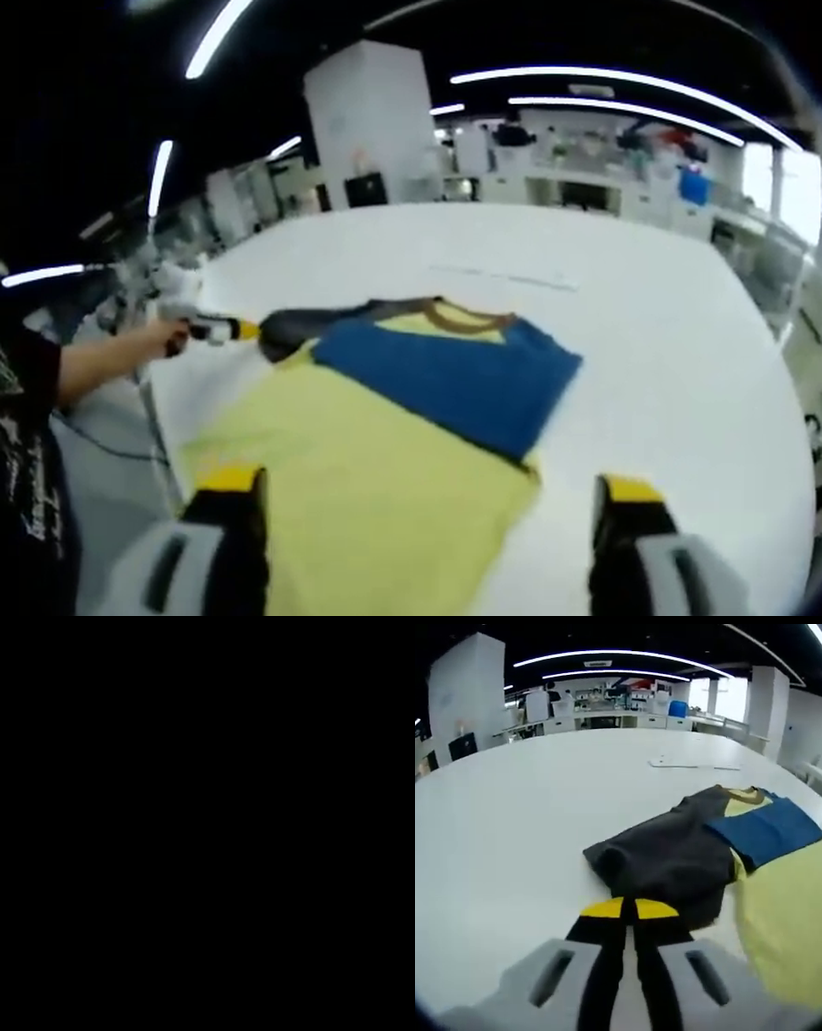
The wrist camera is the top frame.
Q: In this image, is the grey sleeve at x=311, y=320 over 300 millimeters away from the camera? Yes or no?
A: Yes
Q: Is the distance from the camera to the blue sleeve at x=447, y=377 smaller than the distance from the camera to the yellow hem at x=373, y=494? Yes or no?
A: No
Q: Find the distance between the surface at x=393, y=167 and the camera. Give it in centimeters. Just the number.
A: 276.5
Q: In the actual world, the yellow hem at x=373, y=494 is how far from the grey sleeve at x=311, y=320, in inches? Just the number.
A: 12.6
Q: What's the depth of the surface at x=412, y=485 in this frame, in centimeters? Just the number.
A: 20.3
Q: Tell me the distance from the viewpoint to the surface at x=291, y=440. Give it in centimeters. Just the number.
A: 26.5
